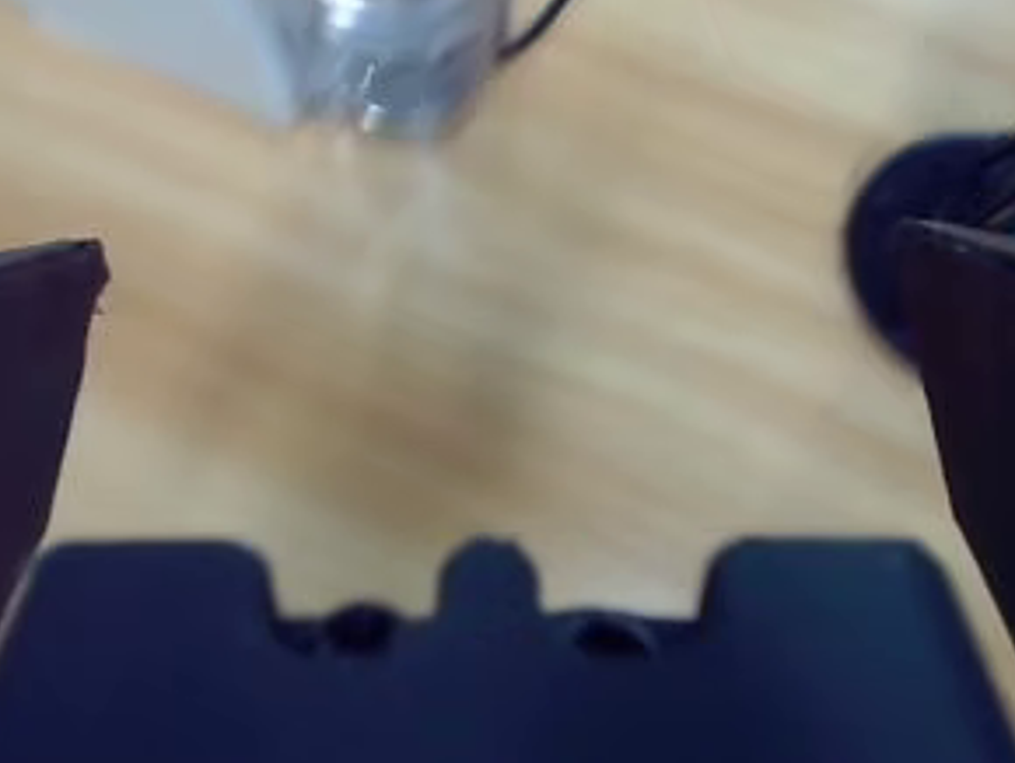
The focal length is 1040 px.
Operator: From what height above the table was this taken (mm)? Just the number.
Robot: 404
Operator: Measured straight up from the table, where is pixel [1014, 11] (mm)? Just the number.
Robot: 0
